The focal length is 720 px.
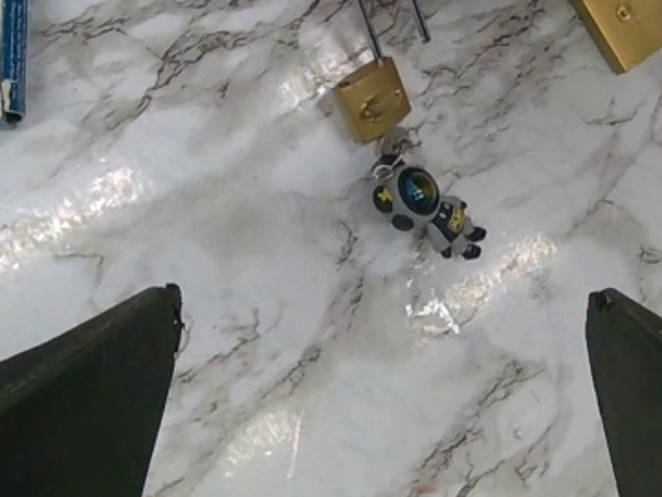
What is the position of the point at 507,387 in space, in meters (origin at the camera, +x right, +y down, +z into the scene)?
(0.082, 0.065, 0.330)

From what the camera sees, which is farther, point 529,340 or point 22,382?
point 529,340

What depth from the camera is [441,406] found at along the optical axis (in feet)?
1.06

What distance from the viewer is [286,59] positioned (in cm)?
30.5

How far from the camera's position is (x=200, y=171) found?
0.30 metres

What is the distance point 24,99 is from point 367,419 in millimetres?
191

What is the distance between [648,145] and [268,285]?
0.20 metres

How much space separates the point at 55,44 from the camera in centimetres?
28.9

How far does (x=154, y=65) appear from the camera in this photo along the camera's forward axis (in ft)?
0.97

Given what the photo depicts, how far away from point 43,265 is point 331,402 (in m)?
0.13

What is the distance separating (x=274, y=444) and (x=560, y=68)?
0.21 meters

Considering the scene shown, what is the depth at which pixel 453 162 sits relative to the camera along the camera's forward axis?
12.62 inches

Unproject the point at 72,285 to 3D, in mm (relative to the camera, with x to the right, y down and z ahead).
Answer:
(-100, 14, 294)

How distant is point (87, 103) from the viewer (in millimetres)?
292

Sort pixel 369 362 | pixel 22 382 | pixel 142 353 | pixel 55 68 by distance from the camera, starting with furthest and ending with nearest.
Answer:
1. pixel 369 362
2. pixel 55 68
3. pixel 142 353
4. pixel 22 382

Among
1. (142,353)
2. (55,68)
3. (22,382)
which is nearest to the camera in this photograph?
(22,382)

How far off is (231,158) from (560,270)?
160 millimetres

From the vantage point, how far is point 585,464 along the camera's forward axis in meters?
0.34

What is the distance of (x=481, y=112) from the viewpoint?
0.32 meters

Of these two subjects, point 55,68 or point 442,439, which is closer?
point 55,68

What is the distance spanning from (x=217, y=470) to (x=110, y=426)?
0.20 m

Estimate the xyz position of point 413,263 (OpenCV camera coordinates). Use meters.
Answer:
(0.037, 0.006, 0.319)
